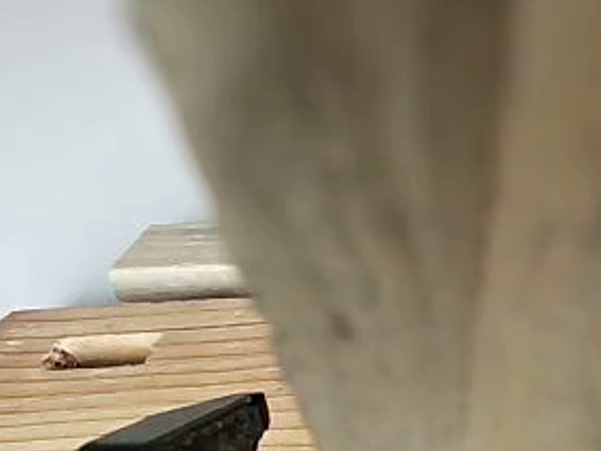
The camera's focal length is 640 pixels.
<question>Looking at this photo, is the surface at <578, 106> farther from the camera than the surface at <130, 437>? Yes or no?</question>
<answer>No</answer>
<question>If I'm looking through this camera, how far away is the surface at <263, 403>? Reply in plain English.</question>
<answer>Somewhere near 9.7 centimeters.</answer>
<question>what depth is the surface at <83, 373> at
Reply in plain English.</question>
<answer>About 22.3 centimeters from the camera.</answer>
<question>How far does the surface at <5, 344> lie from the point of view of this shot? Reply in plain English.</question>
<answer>Estimated at 24.5 centimeters.</answer>
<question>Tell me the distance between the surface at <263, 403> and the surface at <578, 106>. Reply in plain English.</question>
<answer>Straight line: 6.7 centimeters.</answer>
